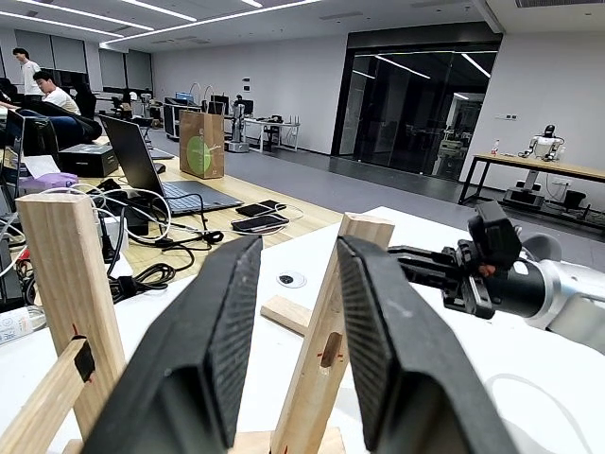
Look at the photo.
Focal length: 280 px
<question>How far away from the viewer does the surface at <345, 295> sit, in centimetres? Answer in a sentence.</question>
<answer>The depth of the surface at <345, 295> is 8.4 cm.</answer>
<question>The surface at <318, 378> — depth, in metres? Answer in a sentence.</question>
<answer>The surface at <318, 378> lies at roughly 0.230 m from the camera.</answer>
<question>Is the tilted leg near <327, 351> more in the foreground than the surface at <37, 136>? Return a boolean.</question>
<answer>True</answer>
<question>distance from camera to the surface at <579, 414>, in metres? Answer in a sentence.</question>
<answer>The depth of the surface at <579, 414> is 0.345 m.</answer>
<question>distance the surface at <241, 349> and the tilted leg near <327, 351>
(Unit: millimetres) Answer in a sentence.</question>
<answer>The direct distance between the surface at <241, 349> and the tilted leg near <327, 351> works out to 178 mm.</answer>
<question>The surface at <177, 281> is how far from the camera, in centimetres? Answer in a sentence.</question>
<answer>The distance between the lens and the surface at <177, 281> is 52.4 cm.</answer>
